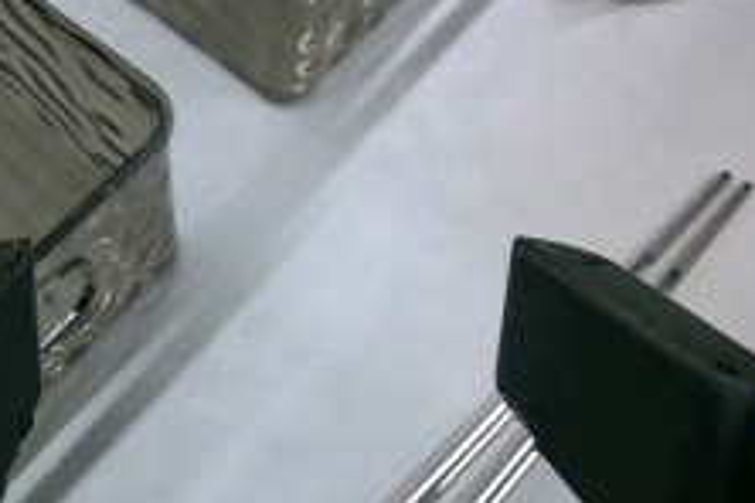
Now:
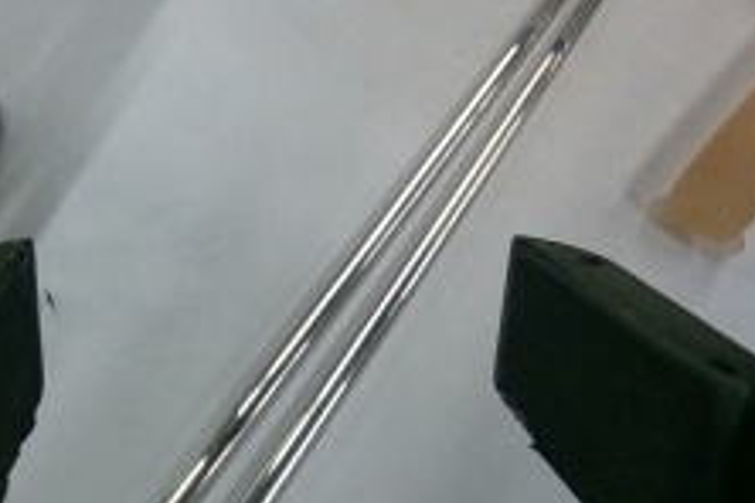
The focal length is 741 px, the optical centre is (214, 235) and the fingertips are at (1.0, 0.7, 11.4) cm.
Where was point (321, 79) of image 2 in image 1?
[461, 266]
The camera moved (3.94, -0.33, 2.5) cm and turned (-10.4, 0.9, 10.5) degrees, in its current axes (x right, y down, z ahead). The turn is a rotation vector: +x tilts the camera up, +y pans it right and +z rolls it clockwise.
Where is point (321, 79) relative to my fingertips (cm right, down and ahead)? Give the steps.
In image 1: (461, 266)
Lens distortion: small
Without the rotation = (461, 266) rotated by (10.4, -0.9, -10.5) degrees = (441, 87)
Disparity in x = 441 - 321 = 120 px
Pixels from centre = 441 - 214 = 227 px
Depth = (focal length · move right - pixels from centre · move ahead) / disparity = (741 · 3.94 - 227 · 2.5) / 120 = (2919.54 - 567.5) / 120 = 2352.04 / 120 = 19.6 cm
Right of the camera = (x - centre x) · depth / focal length = (321 - 214) · 19.6 / 741 = 2.8 cm
Down from the camera = (y - centre y) · depth / focal length = (79 - 235) · 19.6 / 741 = -4.1 cm
From the fingertips = (right, down, depth) - fingertips = (2.8, -4.1, 19.6) - (1.0, 0.7, 11.4) = (1.8, -4.8, 8.2) cm
Between the fingers? no
